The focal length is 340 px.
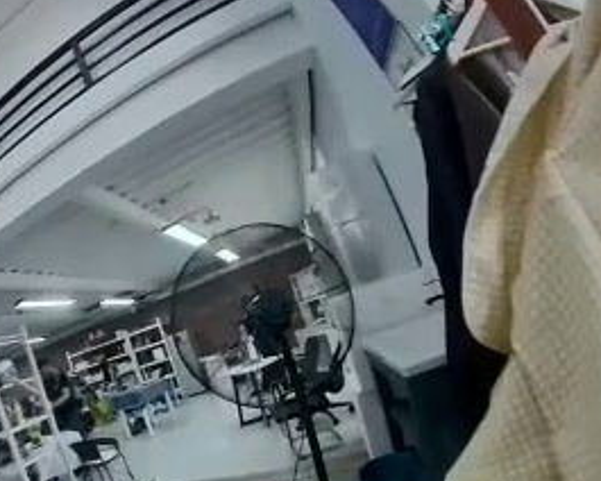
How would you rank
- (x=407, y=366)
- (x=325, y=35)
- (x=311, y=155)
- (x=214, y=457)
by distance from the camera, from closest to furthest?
(x=407, y=366), (x=325, y=35), (x=214, y=457), (x=311, y=155)

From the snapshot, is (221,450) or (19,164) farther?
(221,450)

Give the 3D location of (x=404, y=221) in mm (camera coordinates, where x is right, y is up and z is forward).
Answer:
(556, 109, 1987)

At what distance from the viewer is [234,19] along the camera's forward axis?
6.582ft

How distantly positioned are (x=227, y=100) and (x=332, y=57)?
0.705 metres

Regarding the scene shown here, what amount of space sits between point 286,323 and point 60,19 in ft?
11.060

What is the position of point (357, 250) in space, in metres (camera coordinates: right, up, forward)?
(0.307, -0.052, 1.994)

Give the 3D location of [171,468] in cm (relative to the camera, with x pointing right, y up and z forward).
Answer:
(-114.4, -230.1, 279.8)

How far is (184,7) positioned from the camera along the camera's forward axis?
2372 millimetres

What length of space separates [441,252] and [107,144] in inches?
82.25

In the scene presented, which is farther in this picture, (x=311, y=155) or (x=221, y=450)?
(x=311, y=155)

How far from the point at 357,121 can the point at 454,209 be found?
1535 millimetres

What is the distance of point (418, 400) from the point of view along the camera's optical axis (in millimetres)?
1012

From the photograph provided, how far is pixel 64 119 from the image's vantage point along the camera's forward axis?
195.3 cm

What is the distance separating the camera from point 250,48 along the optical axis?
2.069 meters

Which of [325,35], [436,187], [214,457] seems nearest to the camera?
[436,187]

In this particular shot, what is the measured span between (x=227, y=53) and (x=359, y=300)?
1.617 m

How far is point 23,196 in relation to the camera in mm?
1969

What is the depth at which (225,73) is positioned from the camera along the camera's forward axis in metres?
2.053

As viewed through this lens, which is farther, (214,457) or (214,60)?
(214,457)

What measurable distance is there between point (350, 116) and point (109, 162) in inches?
59.89

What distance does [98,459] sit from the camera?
7.897ft

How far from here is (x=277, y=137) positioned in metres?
3.572
